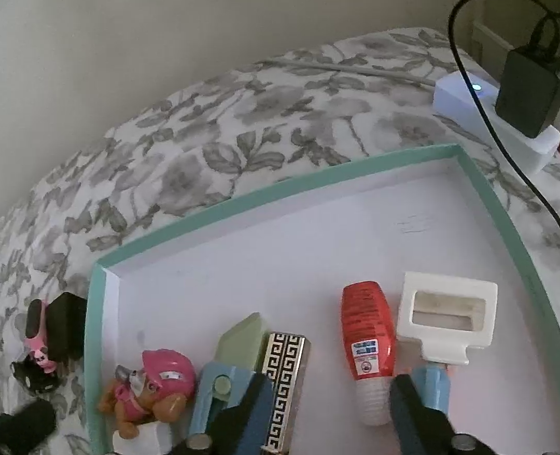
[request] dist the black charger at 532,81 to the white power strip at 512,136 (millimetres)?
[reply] 53 mm
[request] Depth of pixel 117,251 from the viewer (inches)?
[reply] 9.1 in
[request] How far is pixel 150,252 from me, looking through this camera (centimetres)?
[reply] 23.7 cm
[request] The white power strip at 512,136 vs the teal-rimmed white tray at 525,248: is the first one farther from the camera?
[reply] yes
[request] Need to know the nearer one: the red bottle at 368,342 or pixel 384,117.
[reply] the red bottle at 368,342
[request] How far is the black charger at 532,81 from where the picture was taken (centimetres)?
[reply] 15.1 cm
